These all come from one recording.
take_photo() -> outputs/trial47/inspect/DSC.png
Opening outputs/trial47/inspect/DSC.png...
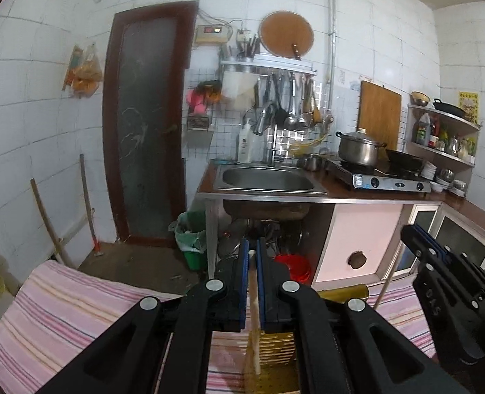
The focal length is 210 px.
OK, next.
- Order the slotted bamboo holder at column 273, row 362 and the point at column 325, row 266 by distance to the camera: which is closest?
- The slotted bamboo holder at column 273, row 362.
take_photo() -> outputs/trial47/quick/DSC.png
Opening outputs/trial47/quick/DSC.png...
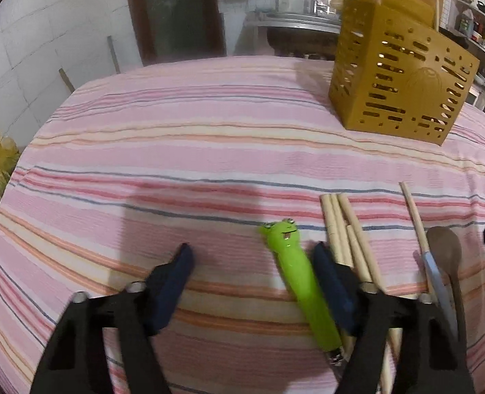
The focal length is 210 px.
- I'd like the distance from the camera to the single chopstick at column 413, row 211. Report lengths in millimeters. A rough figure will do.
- I'd say 120 millimetres.
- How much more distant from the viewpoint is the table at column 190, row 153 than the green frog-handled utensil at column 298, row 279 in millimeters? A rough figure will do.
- 63 millimetres behind.
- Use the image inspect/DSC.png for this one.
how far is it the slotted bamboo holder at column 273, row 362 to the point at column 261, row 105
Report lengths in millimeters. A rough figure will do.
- Around 1228 millimetres.
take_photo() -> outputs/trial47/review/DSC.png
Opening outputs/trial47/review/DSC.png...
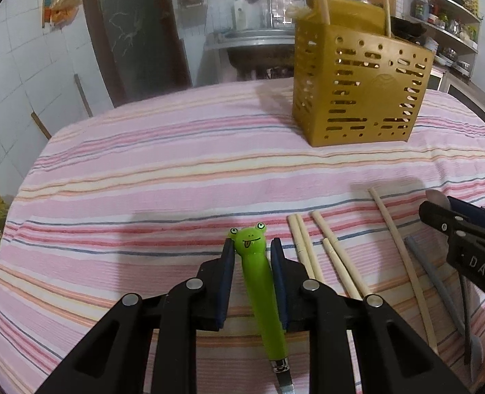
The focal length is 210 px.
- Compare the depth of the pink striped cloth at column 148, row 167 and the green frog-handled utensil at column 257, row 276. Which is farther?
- The pink striped cloth, by depth.
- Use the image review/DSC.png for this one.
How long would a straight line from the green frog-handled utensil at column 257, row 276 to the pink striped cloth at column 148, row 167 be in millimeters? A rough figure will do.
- It comes to 165 millimetres.
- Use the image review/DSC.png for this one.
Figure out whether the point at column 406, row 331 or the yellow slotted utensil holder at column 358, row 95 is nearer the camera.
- The point at column 406, row 331 is closer to the camera.
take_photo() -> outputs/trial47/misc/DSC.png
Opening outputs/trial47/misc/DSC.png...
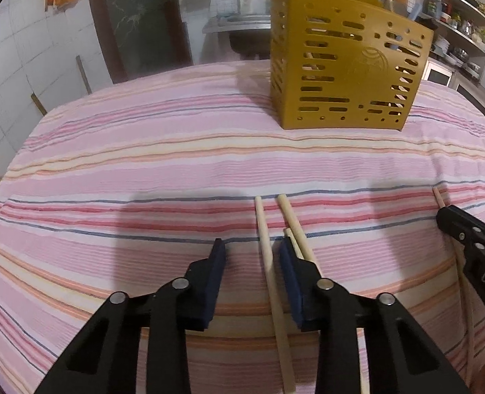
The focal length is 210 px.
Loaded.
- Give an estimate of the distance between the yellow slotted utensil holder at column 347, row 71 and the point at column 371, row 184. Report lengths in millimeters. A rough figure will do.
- ~97 millimetres
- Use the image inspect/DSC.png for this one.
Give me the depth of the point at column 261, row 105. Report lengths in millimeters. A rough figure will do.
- Roughly 1174 millimetres from the viewpoint.
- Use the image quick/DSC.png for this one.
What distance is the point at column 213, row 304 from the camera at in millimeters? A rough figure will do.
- Somewhere near 102 millimetres.
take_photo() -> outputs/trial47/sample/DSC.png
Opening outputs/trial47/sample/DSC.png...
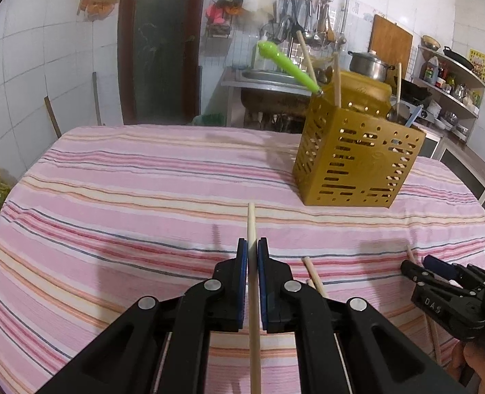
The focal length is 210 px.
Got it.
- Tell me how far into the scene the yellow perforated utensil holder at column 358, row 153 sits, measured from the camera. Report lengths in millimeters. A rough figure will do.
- Its depth is about 208 millimetres.
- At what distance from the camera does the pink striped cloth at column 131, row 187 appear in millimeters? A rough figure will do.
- Close to 243 millimetres.
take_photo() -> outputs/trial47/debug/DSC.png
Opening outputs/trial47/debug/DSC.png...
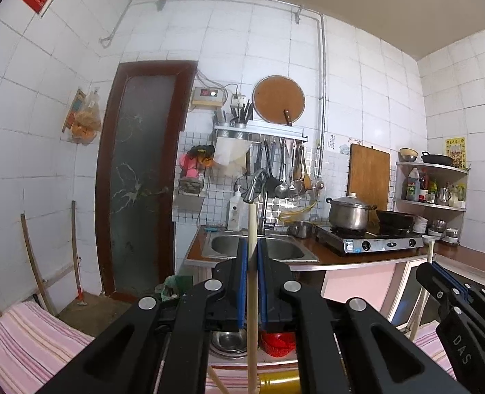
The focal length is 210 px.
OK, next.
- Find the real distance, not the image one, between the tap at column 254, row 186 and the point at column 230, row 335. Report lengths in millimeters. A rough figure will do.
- approx 885 millimetres
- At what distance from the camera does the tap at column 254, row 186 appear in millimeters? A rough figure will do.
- The tap at column 254, row 186 sits about 1229 millimetres away.
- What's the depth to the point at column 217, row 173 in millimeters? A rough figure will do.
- Close to 1317 millimetres.
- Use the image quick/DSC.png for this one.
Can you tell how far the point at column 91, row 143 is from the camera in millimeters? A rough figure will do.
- Around 188 millimetres.
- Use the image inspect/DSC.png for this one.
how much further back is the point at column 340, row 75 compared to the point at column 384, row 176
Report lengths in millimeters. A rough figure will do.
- I'd say 185 millimetres.
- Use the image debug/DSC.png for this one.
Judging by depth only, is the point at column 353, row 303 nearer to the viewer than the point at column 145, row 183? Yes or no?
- yes
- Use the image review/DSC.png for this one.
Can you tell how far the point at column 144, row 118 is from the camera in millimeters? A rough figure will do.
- 279 millimetres, roughly.
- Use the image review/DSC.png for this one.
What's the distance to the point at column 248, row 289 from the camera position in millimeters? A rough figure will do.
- Depth: 105 millimetres.
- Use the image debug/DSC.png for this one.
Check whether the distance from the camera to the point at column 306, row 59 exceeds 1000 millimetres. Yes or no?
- yes
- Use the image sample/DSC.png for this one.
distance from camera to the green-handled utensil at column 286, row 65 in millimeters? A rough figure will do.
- I'd say 179 millimetres.
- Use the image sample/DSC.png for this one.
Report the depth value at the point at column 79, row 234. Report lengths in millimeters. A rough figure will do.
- The camera is 179 millimetres from the point at column 79, row 234.
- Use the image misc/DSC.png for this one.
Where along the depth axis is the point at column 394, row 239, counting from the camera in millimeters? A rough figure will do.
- About 113 millimetres.
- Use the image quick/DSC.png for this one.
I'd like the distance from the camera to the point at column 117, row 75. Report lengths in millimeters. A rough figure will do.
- 306 millimetres or so.
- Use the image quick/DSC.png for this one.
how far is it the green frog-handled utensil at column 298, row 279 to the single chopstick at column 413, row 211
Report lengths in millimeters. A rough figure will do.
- Around 105 millimetres.
